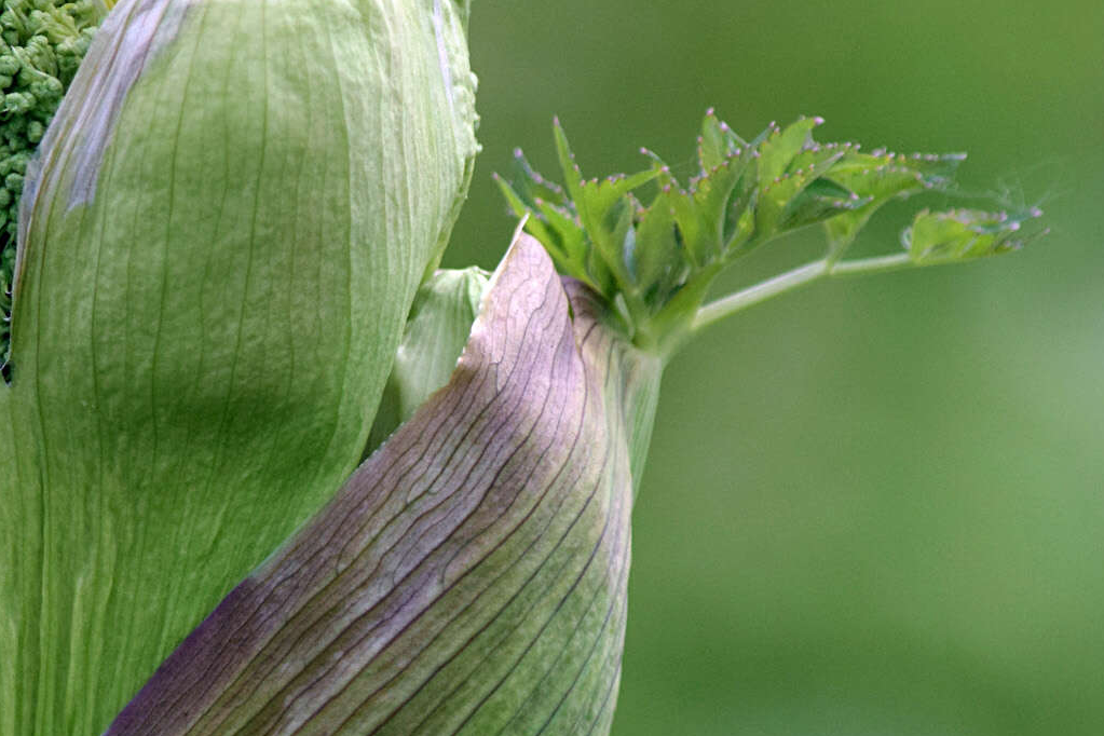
Find the distance between the emerging compound leaf located at (736, 214) and the camera.
=> 22.8 centimetres
